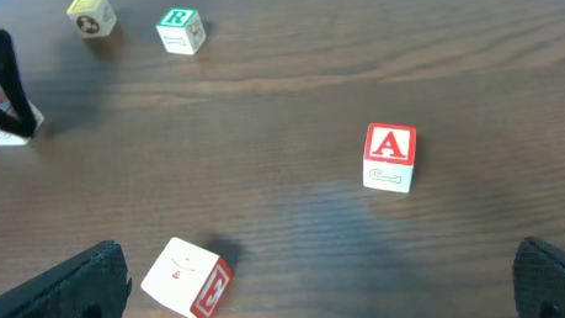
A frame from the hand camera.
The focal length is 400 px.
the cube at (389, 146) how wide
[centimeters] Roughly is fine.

3

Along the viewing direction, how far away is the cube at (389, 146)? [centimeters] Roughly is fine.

24

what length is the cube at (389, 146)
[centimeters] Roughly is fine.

4

